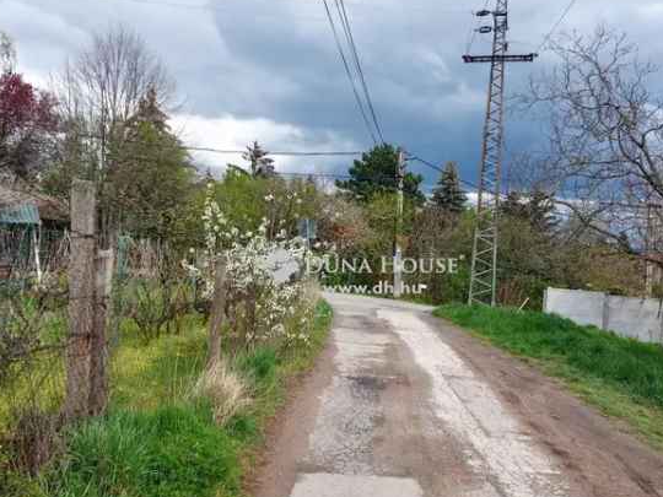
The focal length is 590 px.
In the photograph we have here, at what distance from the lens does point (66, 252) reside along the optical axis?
19.2 ft

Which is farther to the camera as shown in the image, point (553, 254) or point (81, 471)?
point (553, 254)

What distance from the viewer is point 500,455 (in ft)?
16.6

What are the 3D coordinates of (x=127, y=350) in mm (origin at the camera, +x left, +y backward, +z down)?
(2754, -8084, 1383)

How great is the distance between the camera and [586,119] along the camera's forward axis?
1093cm

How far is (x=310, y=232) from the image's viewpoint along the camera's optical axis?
39.0 feet

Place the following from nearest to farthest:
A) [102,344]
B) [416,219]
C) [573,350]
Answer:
[102,344] → [573,350] → [416,219]

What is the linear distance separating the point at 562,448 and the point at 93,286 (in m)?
4.37

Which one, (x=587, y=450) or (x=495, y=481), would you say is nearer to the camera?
(x=495, y=481)

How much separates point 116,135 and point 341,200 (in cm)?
1307

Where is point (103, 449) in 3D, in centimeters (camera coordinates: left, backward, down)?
(135, -353, 120)

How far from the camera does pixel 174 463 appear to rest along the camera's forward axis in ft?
12.6

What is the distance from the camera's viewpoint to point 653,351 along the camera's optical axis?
11.9 meters

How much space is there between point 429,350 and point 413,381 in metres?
2.86

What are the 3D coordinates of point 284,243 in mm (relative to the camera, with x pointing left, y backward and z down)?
(702, -8925, -69)

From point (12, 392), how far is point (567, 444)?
4769 millimetres

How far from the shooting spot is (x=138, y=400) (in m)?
5.17

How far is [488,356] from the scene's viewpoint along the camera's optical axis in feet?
35.2

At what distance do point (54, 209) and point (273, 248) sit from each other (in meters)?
11.4

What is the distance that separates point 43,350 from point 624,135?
1015 centimetres

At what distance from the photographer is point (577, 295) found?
19084 millimetres

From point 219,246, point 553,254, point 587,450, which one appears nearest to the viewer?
point 587,450
